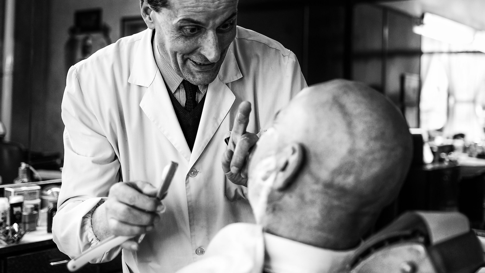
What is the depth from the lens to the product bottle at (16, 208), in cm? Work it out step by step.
Opposite edges: (19, 195), (19, 224)
Real size parallel to the image plane ≈ 10.6 cm
Size in pixels = 224 − 195 = 29 px
Focal length ≈ 580 px
Distance from the camera = focal length × real size / size in pixels = 580 × 10.6 / 29 = 212.0 cm
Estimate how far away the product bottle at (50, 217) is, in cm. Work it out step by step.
Opposite edges: (54, 202), (47, 232)
Real size parallel to the image plane ≈ 11.0 cm
Size in pixels = √((54 − 47)² + (232 − 202)²) = 31 px
Distance from the camera = focal length × real size / size in pixels = 580 × 11.0 / 31 = 205.8 cm
